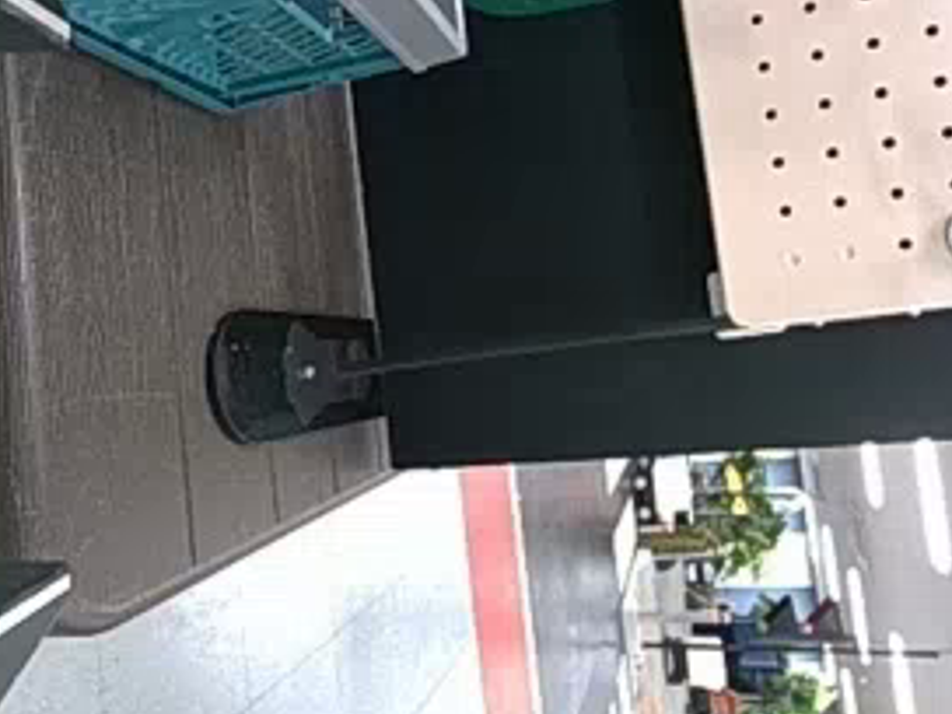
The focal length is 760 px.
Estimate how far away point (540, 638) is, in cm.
217.7
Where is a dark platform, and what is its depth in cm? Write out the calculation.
Pixel: (127, 271)
Edge pixels: (152, 96), (178, 589)
Span in pixels = √((178 - 152)² + (589 - 96)²) = 494 px
True span ≈ 25.4 cm
Depth = focal length · true span / span in pixels = 760 · 25.4 / 494 = 39.1 cm
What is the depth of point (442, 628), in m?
1.959
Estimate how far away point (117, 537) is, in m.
0.344
